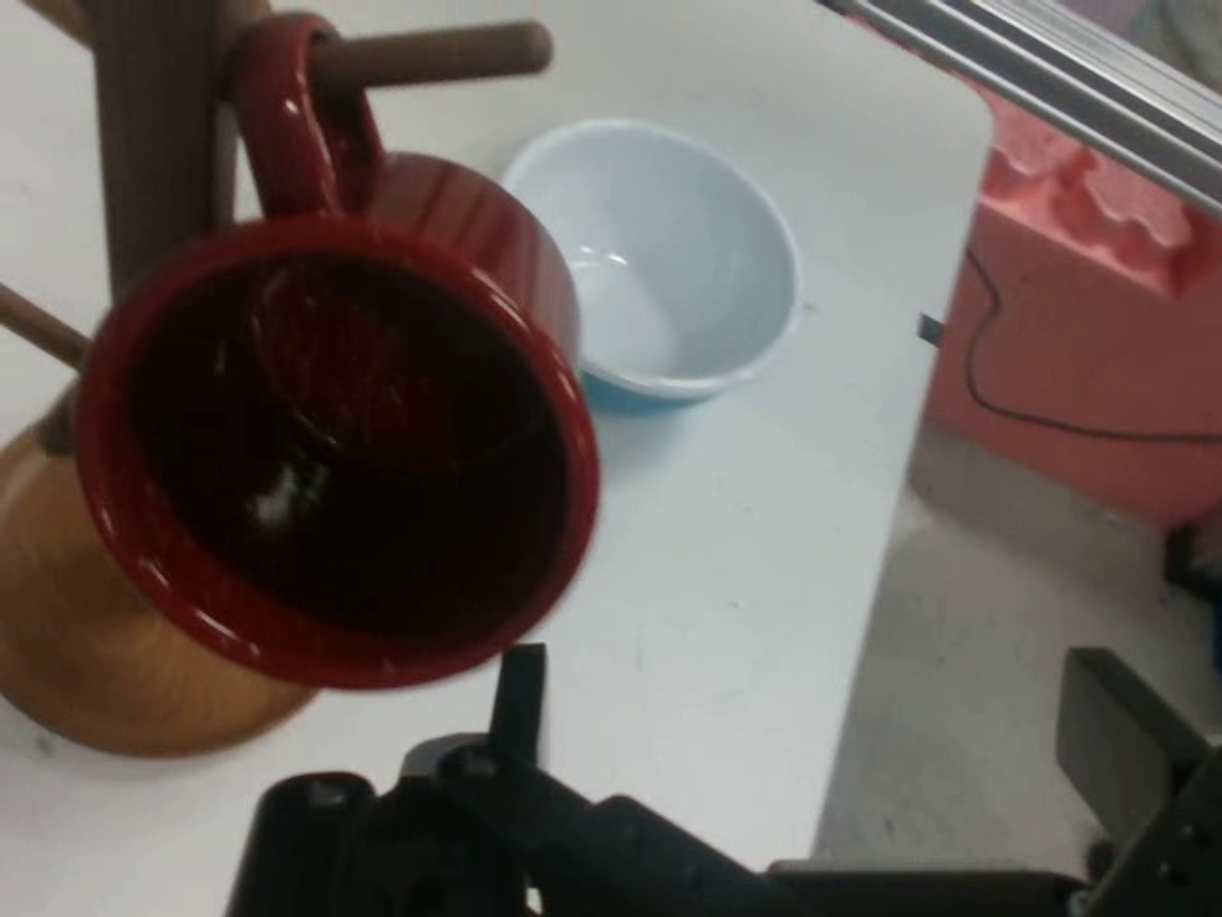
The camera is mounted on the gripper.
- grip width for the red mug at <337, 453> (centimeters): 9.0
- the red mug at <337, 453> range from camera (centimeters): 31.0
